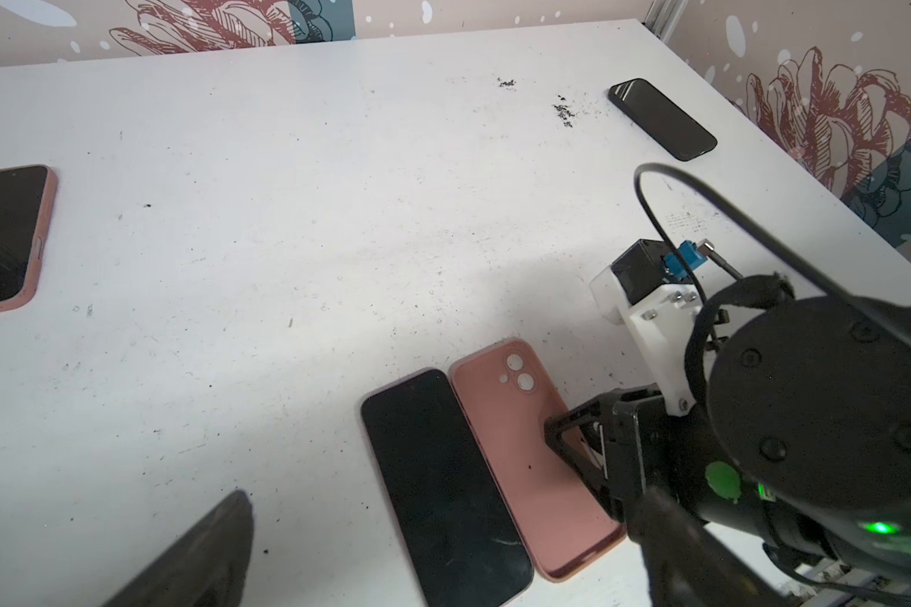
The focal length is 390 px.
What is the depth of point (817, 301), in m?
0.119
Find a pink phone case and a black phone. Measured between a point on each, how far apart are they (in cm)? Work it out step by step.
Pink phone case: at (566, 529), depth ~ 26.9 cm
Black phone: at (473, 565), depth ~ 25.1 cm
Gap in the image plane ~ 6.7 cm
Depth gap = 26.9 - 25.1 = 1.8 cm
Distance = sqrt(gap in the image plane**2 + depth gap**2) = sqrt(6.7**2 + 1.8**2) = 6.9 cm
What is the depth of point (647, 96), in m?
0.557
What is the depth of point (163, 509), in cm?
25.1
